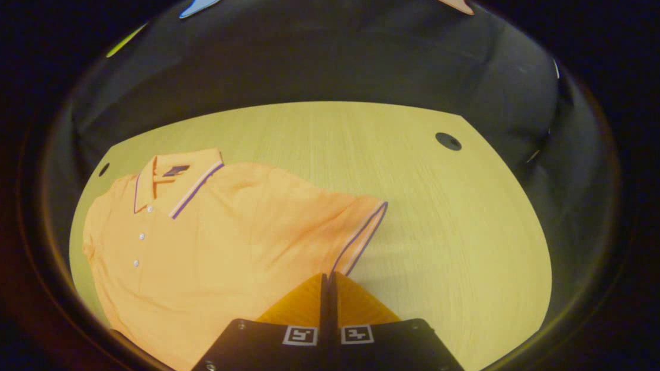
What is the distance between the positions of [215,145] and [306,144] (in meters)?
0.162

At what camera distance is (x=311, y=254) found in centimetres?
15.8

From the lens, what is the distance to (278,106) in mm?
366

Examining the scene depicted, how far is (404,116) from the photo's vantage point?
34.4cm

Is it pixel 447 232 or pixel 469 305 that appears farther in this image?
pixel 447 232

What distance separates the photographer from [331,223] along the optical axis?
17.9 centimetres

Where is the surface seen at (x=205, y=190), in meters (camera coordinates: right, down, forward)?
(-0.157, 0.005, 0.202)

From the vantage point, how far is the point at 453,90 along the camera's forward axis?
0.325 metres

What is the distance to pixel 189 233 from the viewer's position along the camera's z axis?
16.1 cm

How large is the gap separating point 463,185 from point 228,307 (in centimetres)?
31.9

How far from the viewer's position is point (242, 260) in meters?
0.149

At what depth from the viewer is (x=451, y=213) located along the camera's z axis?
0.188 meters

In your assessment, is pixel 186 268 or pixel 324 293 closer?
pixel 324 293

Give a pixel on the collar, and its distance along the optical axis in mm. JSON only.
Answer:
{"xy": [203, 174], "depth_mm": 216}

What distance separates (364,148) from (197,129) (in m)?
0.345

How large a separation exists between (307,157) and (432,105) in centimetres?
35.8

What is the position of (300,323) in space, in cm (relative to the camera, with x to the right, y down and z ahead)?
(-1.4, 7.7, 6.9)

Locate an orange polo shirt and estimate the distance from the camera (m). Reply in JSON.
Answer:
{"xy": [216, 246], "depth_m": 0.156}

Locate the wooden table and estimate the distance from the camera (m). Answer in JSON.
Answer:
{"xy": [422, 216], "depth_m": 0.186}

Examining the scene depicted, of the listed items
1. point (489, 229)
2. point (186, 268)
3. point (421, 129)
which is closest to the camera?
point (186, 268)
